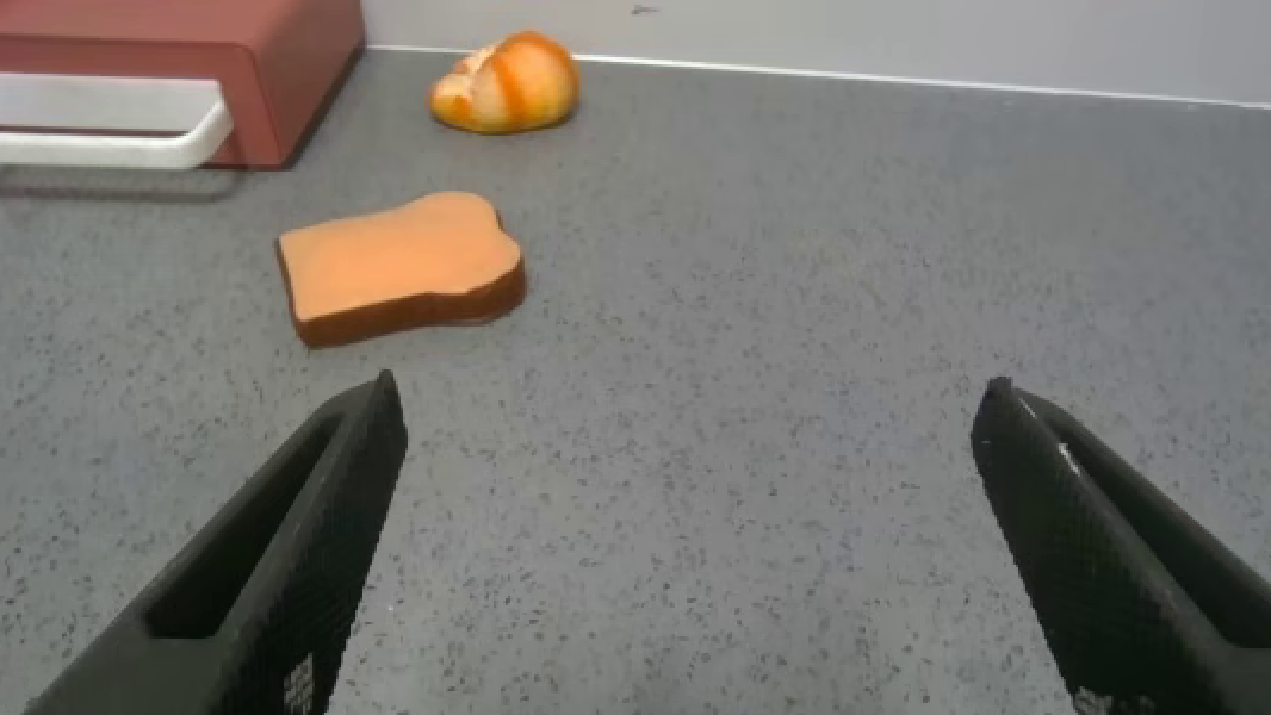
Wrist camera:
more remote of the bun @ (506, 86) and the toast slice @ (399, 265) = bun
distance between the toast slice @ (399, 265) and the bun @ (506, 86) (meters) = 0.198
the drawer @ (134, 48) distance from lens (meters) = 0.435
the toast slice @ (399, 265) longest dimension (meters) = 0.116
